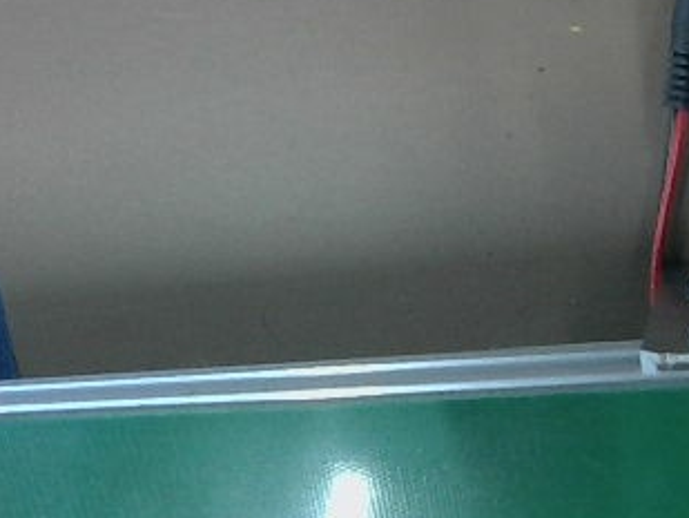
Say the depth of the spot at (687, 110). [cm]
About 21.8 cm

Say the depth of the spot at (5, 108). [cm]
About 28.1 cm

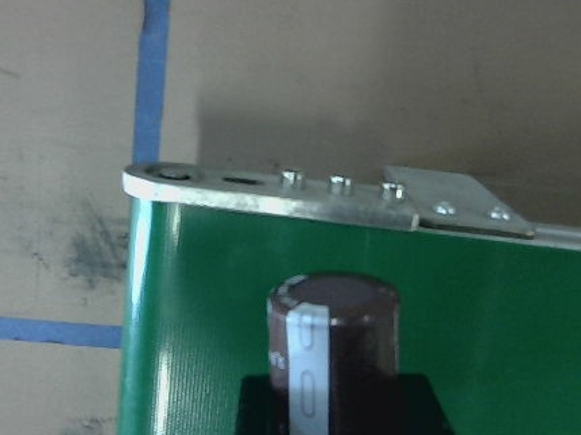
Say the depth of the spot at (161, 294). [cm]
About 17.9 cm

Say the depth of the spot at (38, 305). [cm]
About 25.5 cm

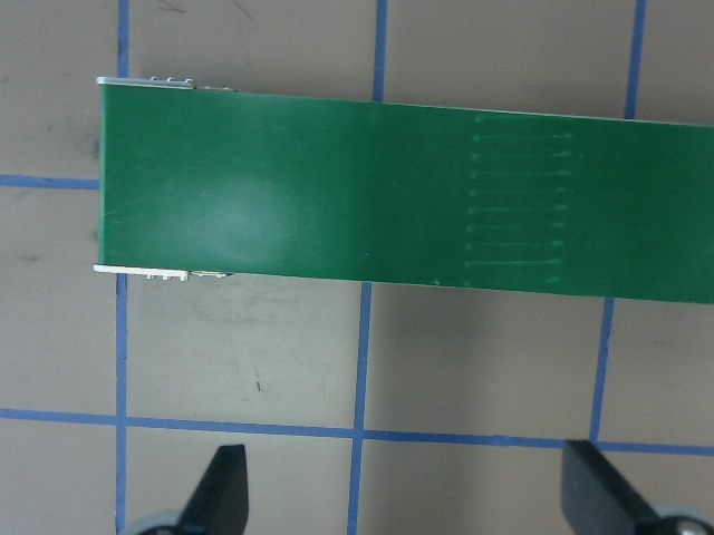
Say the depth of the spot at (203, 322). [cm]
About 51.5 cm

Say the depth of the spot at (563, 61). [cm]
About 49.0 cm

